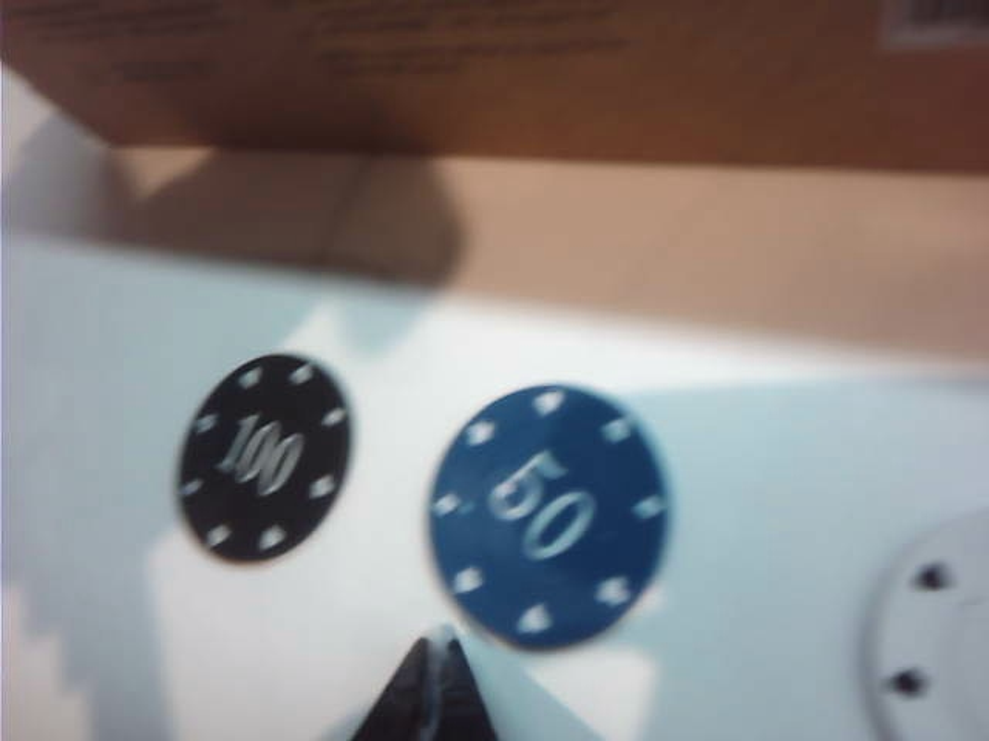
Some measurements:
How far must you still advance to be level with the black chip at (x=266, y=448)?
(1) 0.7 in (2) 1.6 in (3) 0.5 in (4) 1.1 in
Answer: (2) 1.6 in
Camera view: the black chip at (x=266, y=448) left or right of the gripper?
(1) left (2) right
Answer: (1) left
